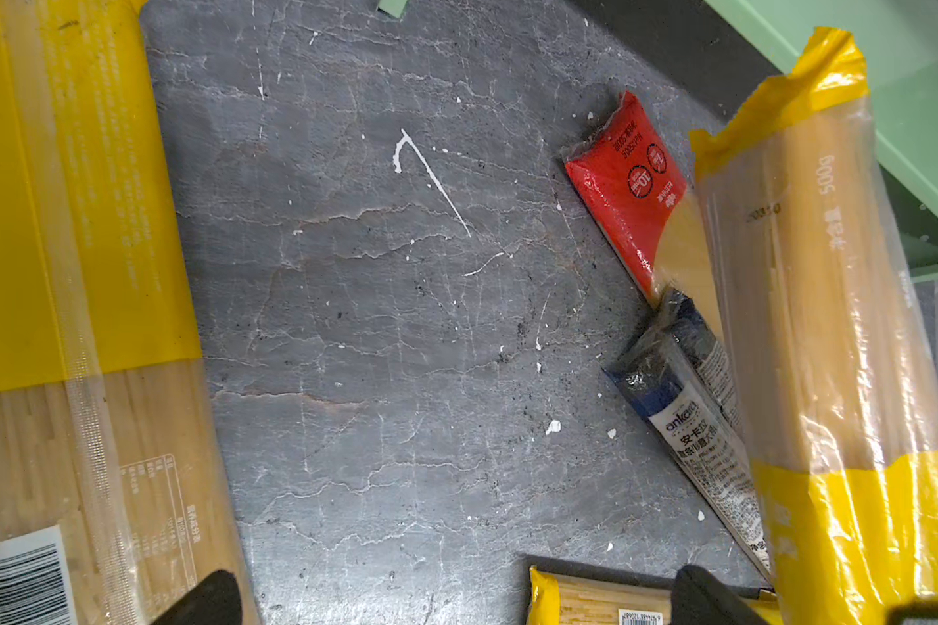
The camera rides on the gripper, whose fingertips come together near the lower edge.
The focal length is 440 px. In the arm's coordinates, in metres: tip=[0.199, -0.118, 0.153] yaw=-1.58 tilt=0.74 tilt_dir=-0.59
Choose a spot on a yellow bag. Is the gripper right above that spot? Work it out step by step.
Yellow bag: pixel (876, 543)
Going straight down, the gripper lands at: (323, 493)
Gap right in the image ≈ 0.187 m
Gap up in the image ≈ -0.012 m
Image right, in the arm's axes = (cos(yaw), sin(yaw)) = (cos(-1.58), sin(-1.58)) = (-0.009, -1.000)
Image up, in the arm's axes = (-sin(yaw), cos(yaw)) = (1.000, -0.009)
Move = gap right × image right + gap up × image up = 0.187 × (-0.009, -1.000) + (-0.012) × (1.000, -0.009) = (-0.014, -0.187) m
New position = tip + move = (0.199, -0.118) + (-0.014, -0.187) = (0.185, -0.305) m
Distance to move = √((-0.014)² + (-0.187)²) = 0.188 m
Lined up (within 0.02 m)? 0.188 ≥ 0.02, so no
